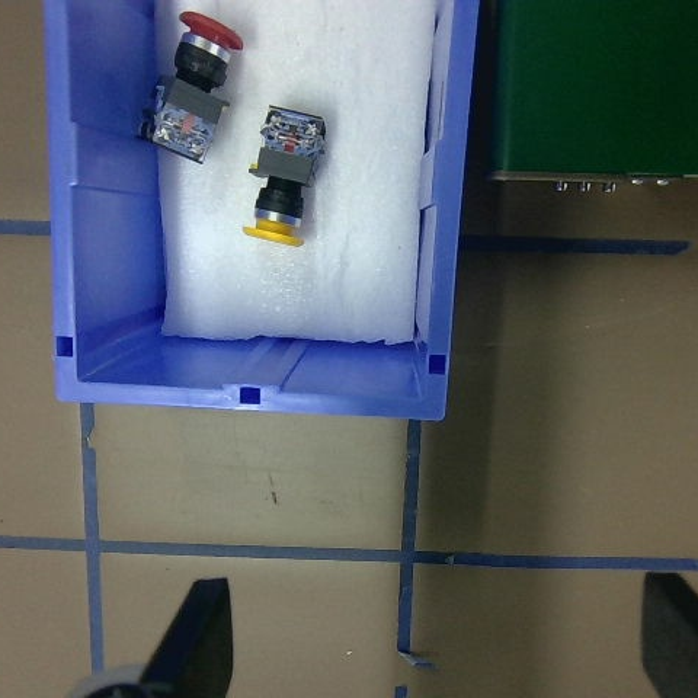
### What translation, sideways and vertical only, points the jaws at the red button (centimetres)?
11.2 left / 21.3 up

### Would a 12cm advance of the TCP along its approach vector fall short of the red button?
yep

